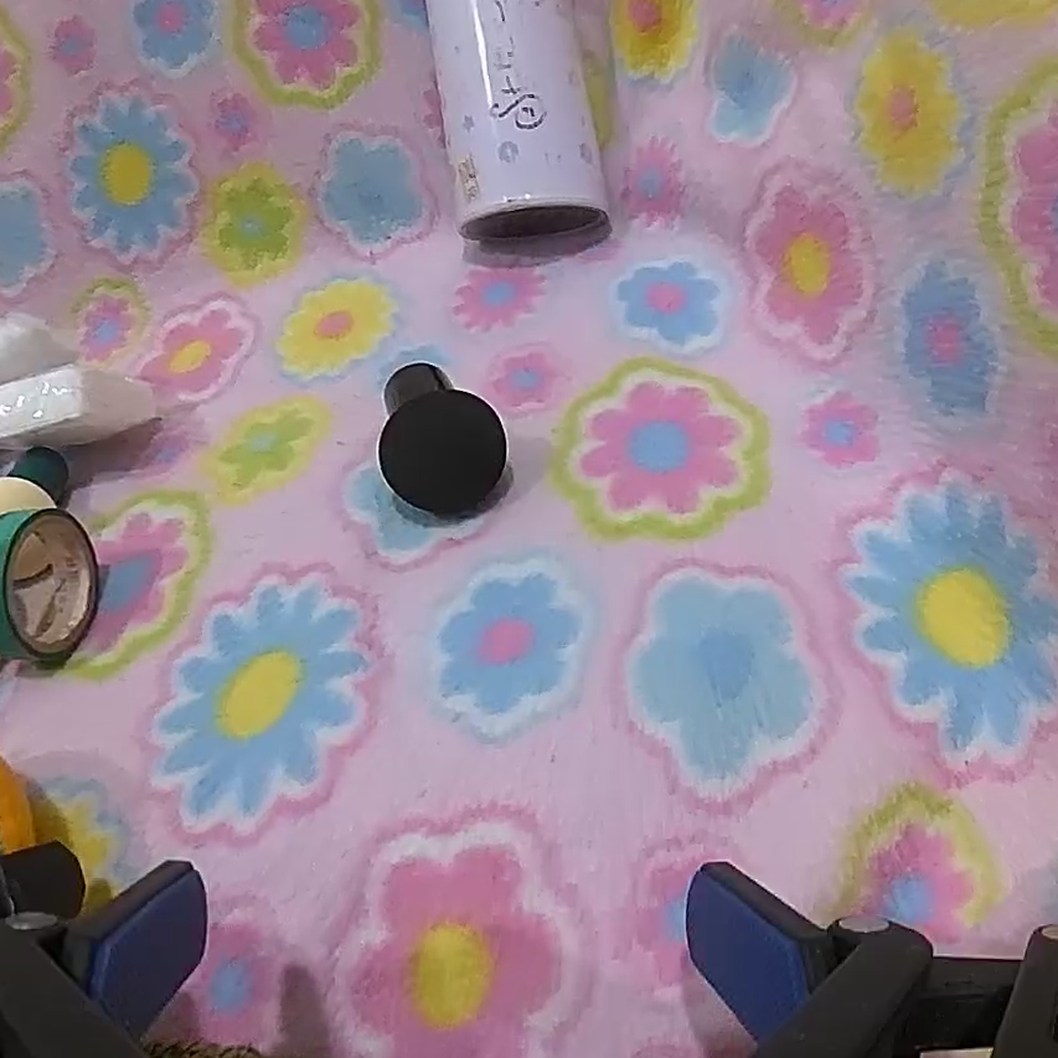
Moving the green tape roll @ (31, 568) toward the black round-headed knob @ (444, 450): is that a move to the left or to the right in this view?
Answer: right
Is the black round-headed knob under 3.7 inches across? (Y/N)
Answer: Y
